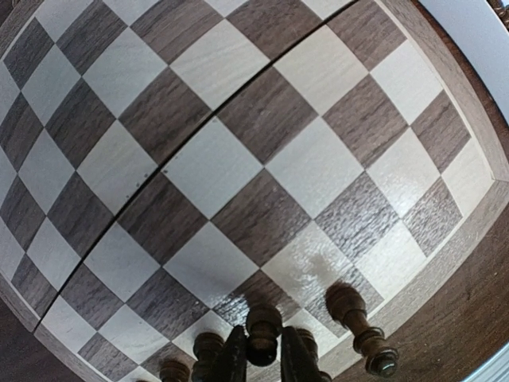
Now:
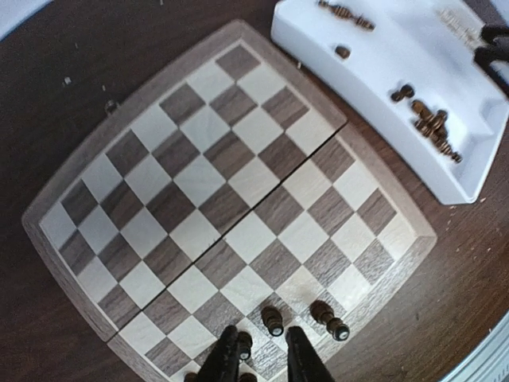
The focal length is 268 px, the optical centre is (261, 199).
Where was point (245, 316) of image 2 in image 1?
[210, 309]
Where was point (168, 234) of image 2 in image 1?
[75, 170]
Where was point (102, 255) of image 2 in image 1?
[4, 212]
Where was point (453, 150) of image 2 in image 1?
out of view
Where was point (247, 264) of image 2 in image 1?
[208, 219]
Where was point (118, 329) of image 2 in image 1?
[39, 318]
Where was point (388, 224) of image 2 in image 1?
[458, 155]
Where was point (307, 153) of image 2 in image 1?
[321, 16]
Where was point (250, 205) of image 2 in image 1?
[212, 106]
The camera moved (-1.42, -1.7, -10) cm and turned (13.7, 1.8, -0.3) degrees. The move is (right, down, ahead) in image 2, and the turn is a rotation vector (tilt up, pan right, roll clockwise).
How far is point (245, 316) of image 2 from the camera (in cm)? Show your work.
Same point in image 1: (210, 309)
Lens distortion: too large to triangulate
Depth ≈ 19.8 cm
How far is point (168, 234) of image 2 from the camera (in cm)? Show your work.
Same point in image 1: (75, 170)
Lens distortion: too large to triangulate
Depth ≈ 19.8 cm
